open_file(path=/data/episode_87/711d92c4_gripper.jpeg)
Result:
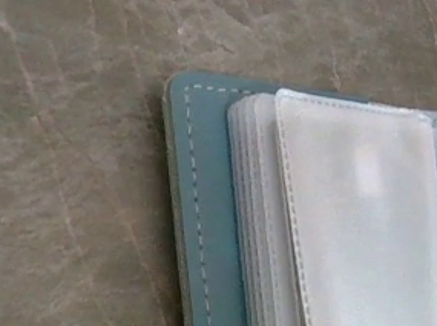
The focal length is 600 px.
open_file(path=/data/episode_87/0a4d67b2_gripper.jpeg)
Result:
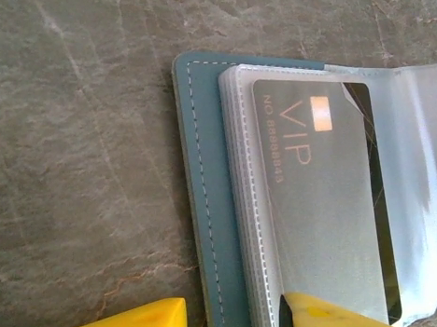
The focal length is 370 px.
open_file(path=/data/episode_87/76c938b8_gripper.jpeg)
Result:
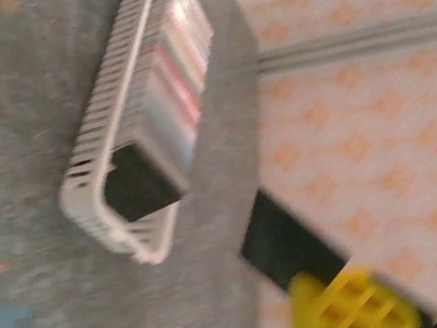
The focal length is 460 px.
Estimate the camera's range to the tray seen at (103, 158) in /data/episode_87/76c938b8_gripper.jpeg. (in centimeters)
30.7

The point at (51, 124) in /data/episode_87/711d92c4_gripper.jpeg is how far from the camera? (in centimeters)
10.3

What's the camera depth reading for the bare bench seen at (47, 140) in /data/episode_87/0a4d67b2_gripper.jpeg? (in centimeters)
8.5

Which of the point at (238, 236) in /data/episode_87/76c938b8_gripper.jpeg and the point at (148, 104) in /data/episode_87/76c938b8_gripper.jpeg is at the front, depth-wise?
point at (148, 104) in /data/episode_87/76c938b8_gripper.jpeg

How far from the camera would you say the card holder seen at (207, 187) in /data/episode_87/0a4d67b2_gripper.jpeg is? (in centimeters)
9.9

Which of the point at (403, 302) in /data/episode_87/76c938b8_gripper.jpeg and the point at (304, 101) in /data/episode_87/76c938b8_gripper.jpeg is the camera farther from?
point at (304, 101) in /data/episode_87/76c938b8_gripper.jpeg

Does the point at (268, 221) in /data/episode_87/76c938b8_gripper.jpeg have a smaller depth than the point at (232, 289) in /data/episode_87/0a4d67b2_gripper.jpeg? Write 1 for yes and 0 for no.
0

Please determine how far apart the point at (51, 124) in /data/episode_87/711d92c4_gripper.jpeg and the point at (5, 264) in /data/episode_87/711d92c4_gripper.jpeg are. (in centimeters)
2.5

